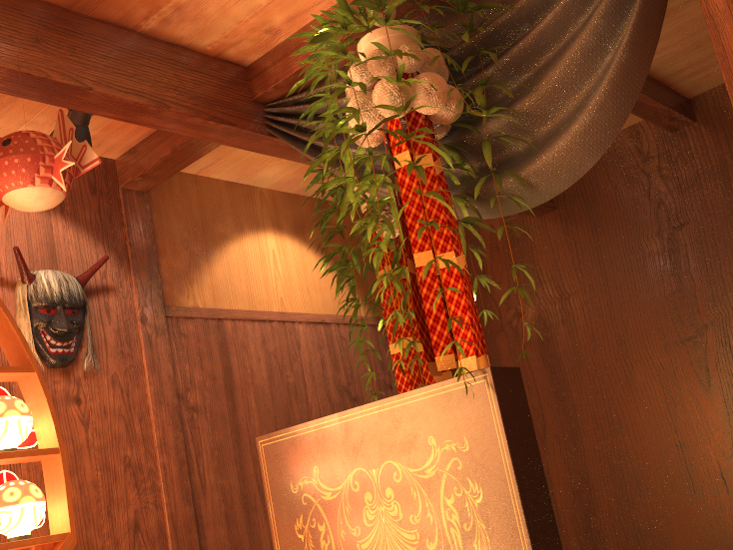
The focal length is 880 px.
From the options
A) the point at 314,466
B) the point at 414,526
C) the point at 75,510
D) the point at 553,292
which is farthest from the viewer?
the point at 553,292

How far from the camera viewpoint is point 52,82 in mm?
2492

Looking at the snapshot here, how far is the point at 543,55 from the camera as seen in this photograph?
7.91ft

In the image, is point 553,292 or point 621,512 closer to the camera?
point 621,512

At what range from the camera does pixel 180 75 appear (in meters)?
2.85

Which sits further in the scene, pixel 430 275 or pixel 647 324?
pixel 647 324

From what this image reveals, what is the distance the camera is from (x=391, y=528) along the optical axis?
7.28 ft

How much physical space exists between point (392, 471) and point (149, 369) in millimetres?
1453

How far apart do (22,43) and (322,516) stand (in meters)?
1.51

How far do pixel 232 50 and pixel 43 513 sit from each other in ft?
5.15

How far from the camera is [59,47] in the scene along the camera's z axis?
2539 millimetres

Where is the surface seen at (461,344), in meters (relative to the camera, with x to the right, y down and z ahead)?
(0.24, 0.18, 2.24)

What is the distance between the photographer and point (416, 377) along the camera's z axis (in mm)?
3168

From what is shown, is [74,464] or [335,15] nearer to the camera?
[335,15]

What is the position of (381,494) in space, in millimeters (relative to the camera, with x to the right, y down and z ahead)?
(40, 563, 2248)

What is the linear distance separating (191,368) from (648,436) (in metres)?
2.15

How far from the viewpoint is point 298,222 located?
4.27 meters

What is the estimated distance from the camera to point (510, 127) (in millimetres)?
2418

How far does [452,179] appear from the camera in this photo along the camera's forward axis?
99.1 inches

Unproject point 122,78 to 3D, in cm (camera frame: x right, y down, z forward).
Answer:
(-72, -58, 267)

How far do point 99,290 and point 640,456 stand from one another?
8.39ft

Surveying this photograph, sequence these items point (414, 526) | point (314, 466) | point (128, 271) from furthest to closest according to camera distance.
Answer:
point (128, 271), point (314, 466), point (414, 526)

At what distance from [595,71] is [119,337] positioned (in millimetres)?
1997
